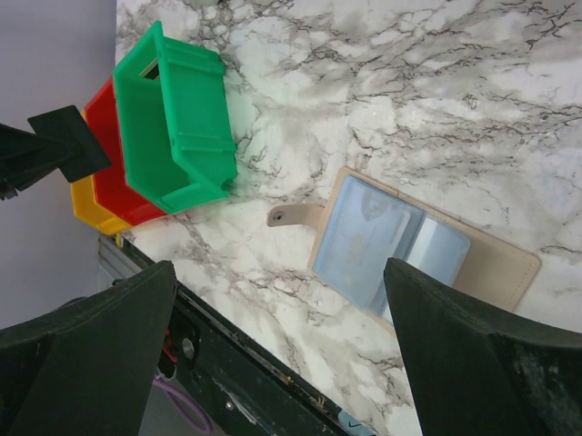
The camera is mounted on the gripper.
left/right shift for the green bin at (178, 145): 10.2 centimetres to the left
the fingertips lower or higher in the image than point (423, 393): higher
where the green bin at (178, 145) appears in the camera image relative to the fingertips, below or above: above
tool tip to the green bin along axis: 19.4 centimetres
